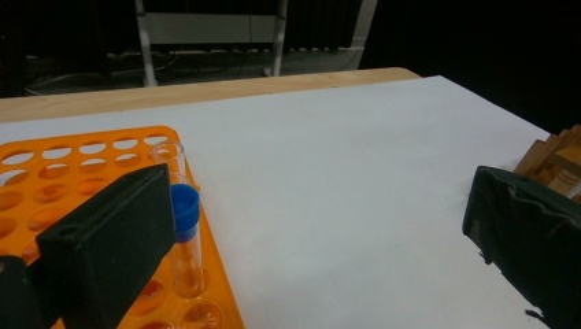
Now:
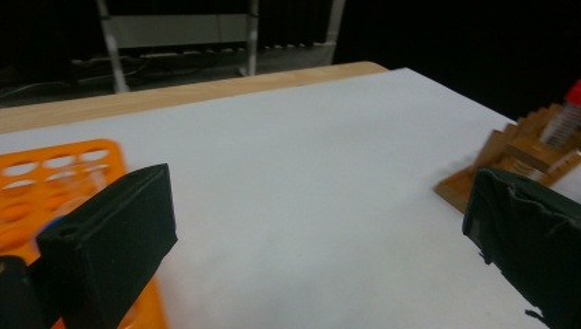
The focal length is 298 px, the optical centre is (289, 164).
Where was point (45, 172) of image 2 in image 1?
[114, 152]
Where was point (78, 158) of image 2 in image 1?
[142, 142]
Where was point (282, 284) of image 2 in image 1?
[326, 274]
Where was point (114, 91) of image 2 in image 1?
[144, 84]
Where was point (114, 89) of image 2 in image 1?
[144, 83]
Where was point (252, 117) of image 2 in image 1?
[291, 115]
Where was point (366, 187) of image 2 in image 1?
[403, 188]
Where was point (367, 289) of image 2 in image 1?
[408, 286]
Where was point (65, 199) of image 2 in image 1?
hidden
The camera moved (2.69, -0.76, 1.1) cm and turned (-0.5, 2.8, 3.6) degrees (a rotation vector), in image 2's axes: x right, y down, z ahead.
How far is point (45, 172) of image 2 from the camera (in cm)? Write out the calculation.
Match in image 1: (114, 152)
Lens distortion: small
Without the rotation = (114, 152) rotated by (0.5, -2.8, -3.6) degrees = (93, 161)
Parallax in x = 93 - 45 = 48 px
Pixels from centre = 93 - 289 = -196 px
Depth = (focal length · move right - pixels from centre · move ahead) / parallax = (298 · 2.69 - (-196) · 1.1) / 48 = (801.62 - (-215.6)) / 48 = 1017.22 / 48 = 21.2 cm
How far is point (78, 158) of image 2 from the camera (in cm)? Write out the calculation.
Match in image 1: (142, 142)
Lens distortion: small
Without the rotation = (142, 142) rotated by (0.5, -2.8, -3.6) degrees = (122, 149)
Parallax in x = 122 - 78 = 44 px
Pixels from centre = 122 - 289 = -167 px
Depth = (focal length · move right - pixels from centre · move ahead) / parallax = (298 · 2.69 - (-167) · 1.1) / 44 = (801.62 - (-183.7)) / 44 = 985.32 / 44 = 22.4 cm
